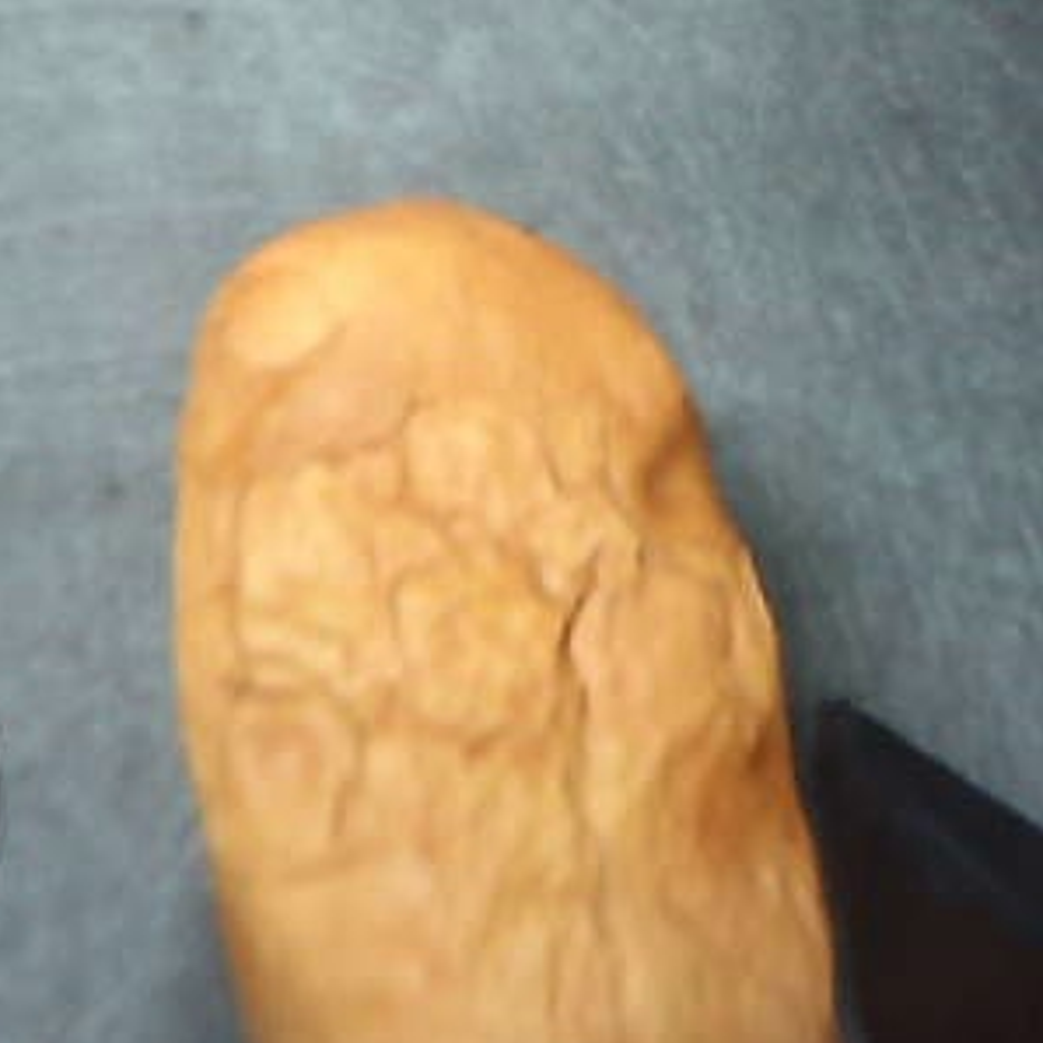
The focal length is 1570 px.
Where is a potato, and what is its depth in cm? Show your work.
Location: (488, 712)
Endpoints: (195, 780), (777, 675)
Size in pixels = sqrt((777 - 195)**2 + (780 - 675)**2) = 591 px
Actual size ~ 4.7 cm
Distance = focal length * actual size / size in pixels = 1570 * 4.7 / 591 = 12.5 cm
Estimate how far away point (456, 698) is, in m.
0.12
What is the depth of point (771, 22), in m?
0.20
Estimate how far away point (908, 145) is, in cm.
19.6
